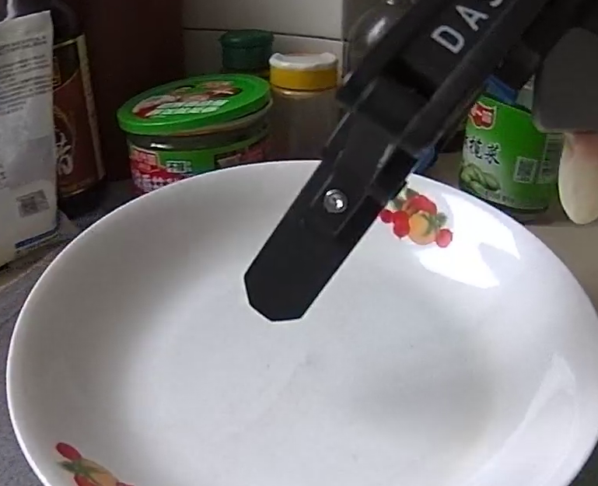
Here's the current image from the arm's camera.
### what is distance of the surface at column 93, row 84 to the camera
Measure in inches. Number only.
15.3

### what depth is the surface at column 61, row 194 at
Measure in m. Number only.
0.384

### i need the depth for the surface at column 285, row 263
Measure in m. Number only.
0.134

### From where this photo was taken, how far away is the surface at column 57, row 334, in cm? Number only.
16.9

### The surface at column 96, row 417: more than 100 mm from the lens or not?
Yes.

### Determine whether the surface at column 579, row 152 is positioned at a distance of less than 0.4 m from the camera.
Yes.

